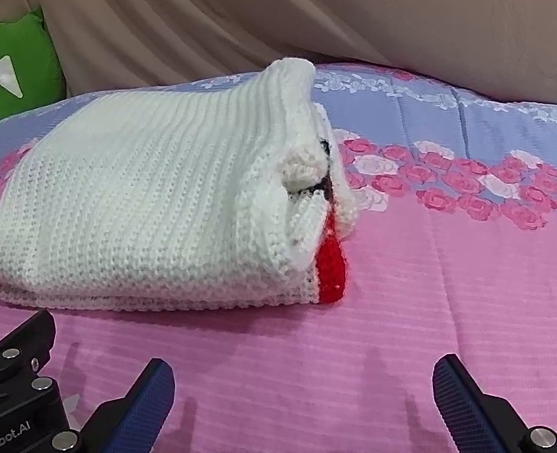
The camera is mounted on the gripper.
### distance from camera to point <251, 86>? Round it.
About 10 inches

### Estimate how far from the lens point <274, 395> is. Round it.
About 6 inches

### Determine the distance from point <85, 156> to point <466, 201>. Round it.
About 10 inches

### In this picture, how far from the camera is point <22, 259>? Round it.
About 7 inches

### Report the depth value at point <466, 201>. Round it.
About 10 inches

### Looking at this photo, what's the depth of point <85, 156>? Round it.
About 8 inches

